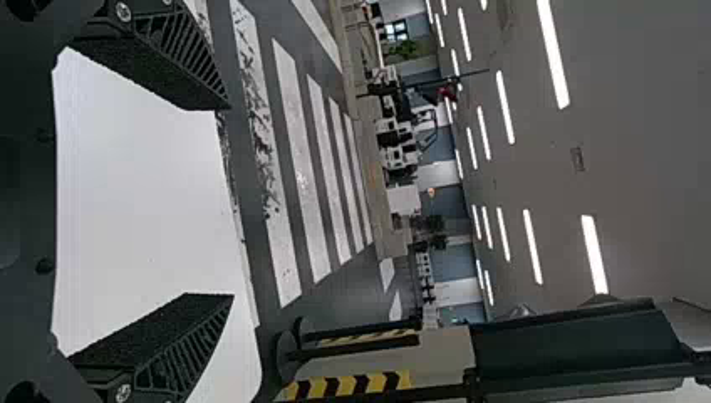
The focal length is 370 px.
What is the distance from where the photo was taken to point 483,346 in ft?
4.817

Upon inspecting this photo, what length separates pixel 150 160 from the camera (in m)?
0.487

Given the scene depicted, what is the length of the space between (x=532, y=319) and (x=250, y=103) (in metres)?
2.198

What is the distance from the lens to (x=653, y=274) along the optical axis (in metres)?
2.788

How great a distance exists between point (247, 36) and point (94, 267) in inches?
108.57

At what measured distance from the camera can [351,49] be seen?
7.495 metres

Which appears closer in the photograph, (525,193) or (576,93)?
(576,93)

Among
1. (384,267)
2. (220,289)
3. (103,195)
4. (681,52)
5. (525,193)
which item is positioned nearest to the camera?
(103,195)

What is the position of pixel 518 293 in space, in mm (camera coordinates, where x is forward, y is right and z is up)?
(7706, 3348, -1977)

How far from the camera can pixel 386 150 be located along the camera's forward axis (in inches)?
364.11

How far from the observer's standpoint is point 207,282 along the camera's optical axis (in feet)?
1.818

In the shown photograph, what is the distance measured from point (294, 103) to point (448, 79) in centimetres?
366.7

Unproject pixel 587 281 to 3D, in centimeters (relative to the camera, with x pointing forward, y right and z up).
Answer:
(406.0, 254.2, -91.3)

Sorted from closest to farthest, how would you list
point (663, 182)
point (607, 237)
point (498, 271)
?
1. point (663, 182)
2. point (607, 237)
3. point (498, 271)

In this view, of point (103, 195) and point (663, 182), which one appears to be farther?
point (663, 182)

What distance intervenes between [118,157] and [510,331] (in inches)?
58.45

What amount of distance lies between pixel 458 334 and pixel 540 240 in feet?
11.428

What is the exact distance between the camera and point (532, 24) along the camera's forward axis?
439.2 centimetres

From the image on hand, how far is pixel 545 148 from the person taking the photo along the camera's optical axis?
15.263ft

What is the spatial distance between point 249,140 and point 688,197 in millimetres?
2867

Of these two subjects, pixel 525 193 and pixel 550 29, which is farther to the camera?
pixel 525 193

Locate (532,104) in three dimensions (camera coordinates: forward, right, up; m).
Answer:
(4.907, 2.316, 1.285)

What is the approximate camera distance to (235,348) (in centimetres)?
59.4
